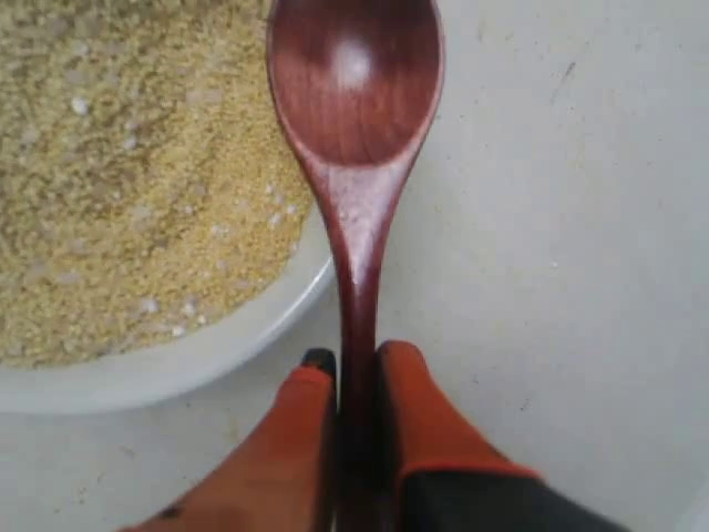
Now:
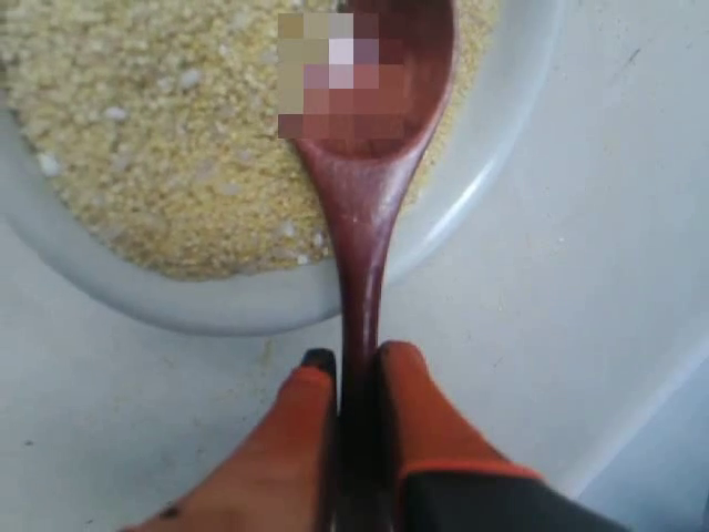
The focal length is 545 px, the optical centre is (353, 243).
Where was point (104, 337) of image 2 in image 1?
[56, 434]
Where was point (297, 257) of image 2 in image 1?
[173, 330]
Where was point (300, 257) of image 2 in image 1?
[177, 330]
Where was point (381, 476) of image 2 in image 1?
on the gripper
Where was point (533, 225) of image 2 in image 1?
[512, 255]
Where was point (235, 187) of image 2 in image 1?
[78, 277]
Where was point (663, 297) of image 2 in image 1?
out of view
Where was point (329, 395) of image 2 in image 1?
on the gripper
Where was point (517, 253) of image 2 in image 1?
[504, 286]
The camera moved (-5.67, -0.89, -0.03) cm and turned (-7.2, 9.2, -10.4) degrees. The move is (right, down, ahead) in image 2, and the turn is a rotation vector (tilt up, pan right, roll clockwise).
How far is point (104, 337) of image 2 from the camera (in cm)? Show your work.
Same point in image 1: (56, 434)
Lens distortion: small
Without the rotation = (56, 434) rotated by (7.2, -9.2, 10.4) degrees = (-84, 308)
Parallax in x = -84 - 104 = -188 px
Pixels from centre = -84 - 353 = -437 px
Depth = (focal length * move right - pixels from centre * move ahead) / parallax = (545 * (-5.67) - (-437) * (-0.03)) / (-188) = (-3090.15 - 13.11) / (-188) = -3103.26 / (-188) = 16.5 cm
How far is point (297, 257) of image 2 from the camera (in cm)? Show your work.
Same point in image 1: (173, 330)
Lens distortion: small
Without the rotation = (173, 330) rotated by (7.2, -9.2, 10.4) degrees = (64, 221)
Parallax in x = 64 - 297 = -233 px
Pixels from centre = 64 - 353 = -289 px
Depth = (focal length * move right - pixels from centre * move ahead) / parallax = (545 * (-5.67) - (-289) * (-0.03)) / (-233) = (-3090.15 - 8.67) / (-233) = -3098.82 / (-233) = 13.3 cm
